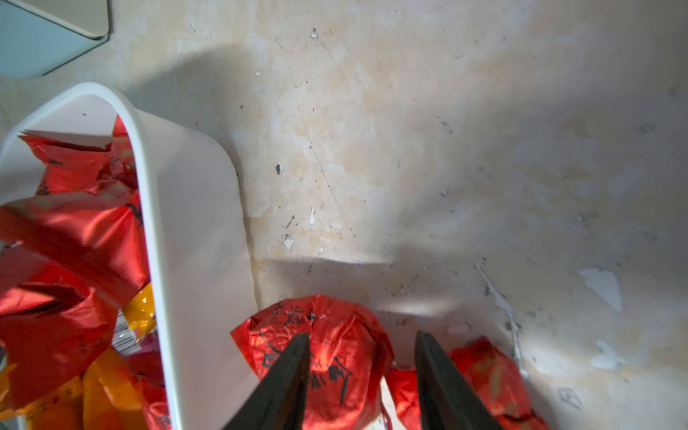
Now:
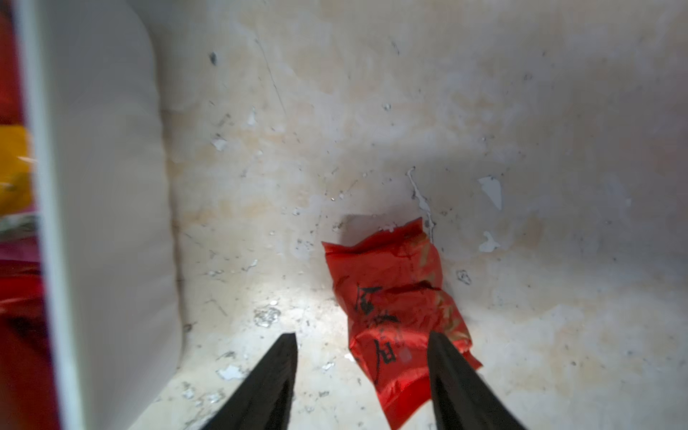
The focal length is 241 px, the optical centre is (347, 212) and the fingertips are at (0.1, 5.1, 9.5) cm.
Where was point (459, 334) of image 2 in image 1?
out of view
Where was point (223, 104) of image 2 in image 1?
[289, 208]
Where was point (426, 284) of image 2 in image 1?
[507, 416]
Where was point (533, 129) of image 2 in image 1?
[666, 199]
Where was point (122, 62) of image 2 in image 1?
[213, 202]
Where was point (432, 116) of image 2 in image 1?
[502, 197]
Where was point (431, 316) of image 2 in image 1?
out of view
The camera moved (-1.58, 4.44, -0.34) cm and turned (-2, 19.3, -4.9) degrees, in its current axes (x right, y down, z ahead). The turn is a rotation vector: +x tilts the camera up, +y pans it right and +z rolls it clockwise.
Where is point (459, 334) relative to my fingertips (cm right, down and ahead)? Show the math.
In image 1: out of view, so can't triangulate
Depth by eye ≈ 12.1 cm
Right of the camera ≈ 5.6 cm
Down from the camera ≈ 5.7 cm
From the fingertips = (right, down, depth) − fingertips = (5.6, 5.7, 12.1) − (0.1, 5.1, 9.5) = (5.5, 0.6, 2.6) cm
Between the fingers? no
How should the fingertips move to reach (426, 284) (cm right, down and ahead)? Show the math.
In image 1: (507, 416)
Lens distortion: small
Without the rotation = (507, 416) rotated by (2, -19.3, 4.9) degrees = (392, 385)
Disparity in y = 385 − 284 = 101 px
Pixels from centre = 385 − 212 = 173 px
Depth = (focal length × move down − pixels from centre × move ahead) ÷ disparity = (241 × 4.44 − 173 × (-0.34)) ÷ 101 = (1070.04 − (-58.82)) ÷ 101 = 1128.86 ÷ 101 = 11.2 cm
Right of the camera ≈ 3.7 cm
Down from the camera ≈ 3.1 cm
From the fingertips = (right, down, depth) − fingertips = (3.7, 3.1, 11.2) − (0.1, 5.1, 9.5) = (3.6, -2.0, 1.7) cm
Between the fingers? no
